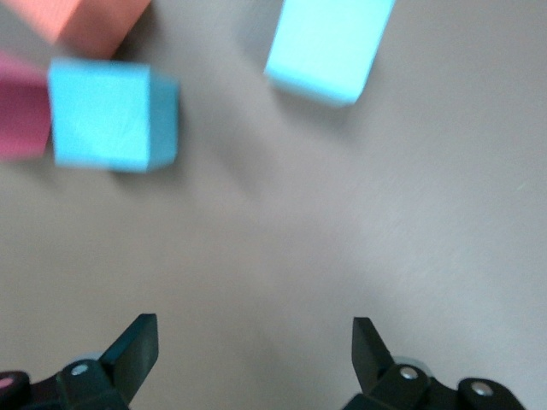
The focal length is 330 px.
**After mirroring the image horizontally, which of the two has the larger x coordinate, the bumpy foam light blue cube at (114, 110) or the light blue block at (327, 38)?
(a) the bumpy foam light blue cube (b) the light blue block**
(a)

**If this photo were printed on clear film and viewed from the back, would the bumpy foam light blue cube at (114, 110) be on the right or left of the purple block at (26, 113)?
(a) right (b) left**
(b)

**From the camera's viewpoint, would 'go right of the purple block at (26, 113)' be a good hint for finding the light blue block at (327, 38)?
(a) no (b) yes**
(b)

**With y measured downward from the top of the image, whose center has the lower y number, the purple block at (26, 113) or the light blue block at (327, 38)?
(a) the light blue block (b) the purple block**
(a)

